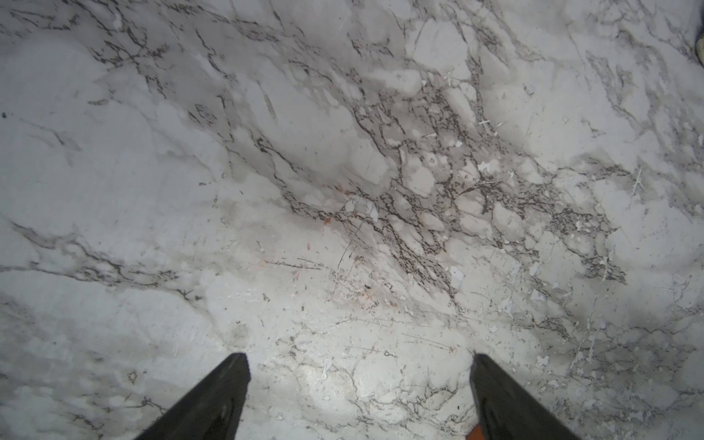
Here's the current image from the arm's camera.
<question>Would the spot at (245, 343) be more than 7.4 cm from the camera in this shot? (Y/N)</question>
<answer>Y</answer>
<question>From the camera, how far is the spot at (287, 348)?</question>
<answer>17.5 cm</answer>
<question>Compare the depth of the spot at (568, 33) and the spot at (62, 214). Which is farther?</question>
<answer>the spot at (568, 33)</answer>
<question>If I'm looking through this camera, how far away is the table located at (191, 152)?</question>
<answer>15.4 cm</answer>
